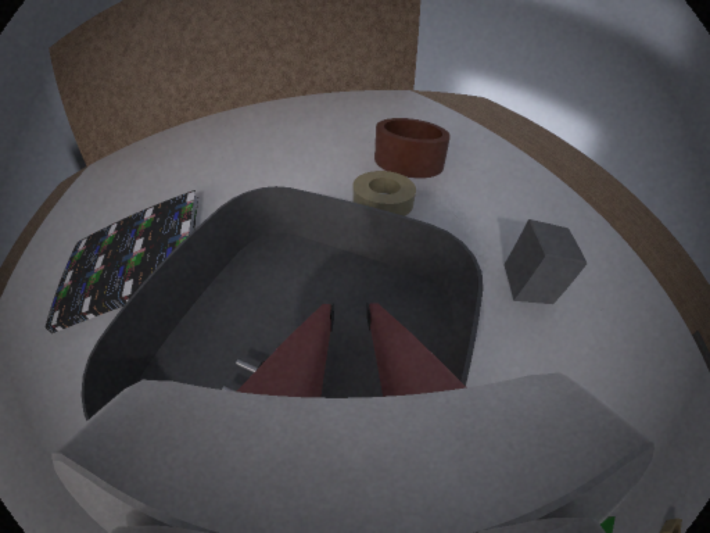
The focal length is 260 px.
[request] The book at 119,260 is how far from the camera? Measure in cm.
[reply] 19.7 centimetres.
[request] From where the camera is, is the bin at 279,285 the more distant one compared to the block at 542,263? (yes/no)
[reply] Yes.
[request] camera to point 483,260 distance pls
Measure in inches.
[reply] 8.5 inches.
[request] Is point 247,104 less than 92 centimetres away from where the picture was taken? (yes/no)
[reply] Yes.
